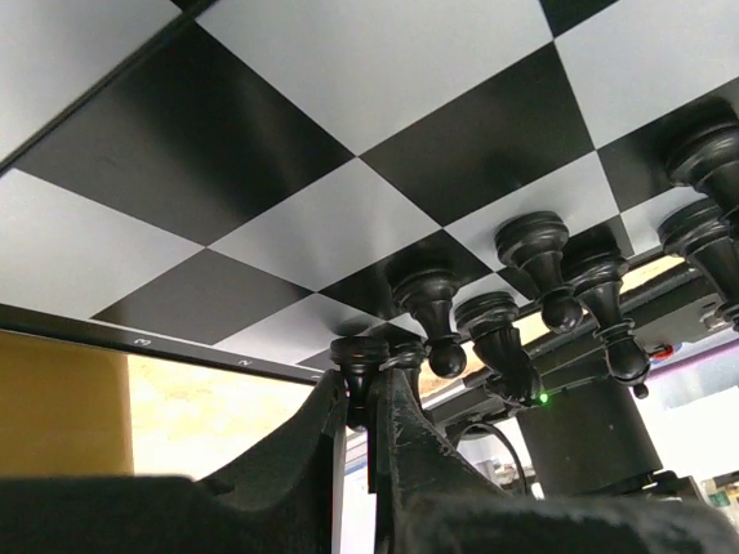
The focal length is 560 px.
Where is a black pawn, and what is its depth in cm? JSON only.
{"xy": [533, 237], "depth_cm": 11.6}
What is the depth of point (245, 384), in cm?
21.0
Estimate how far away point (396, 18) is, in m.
0.062
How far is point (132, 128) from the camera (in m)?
0.066
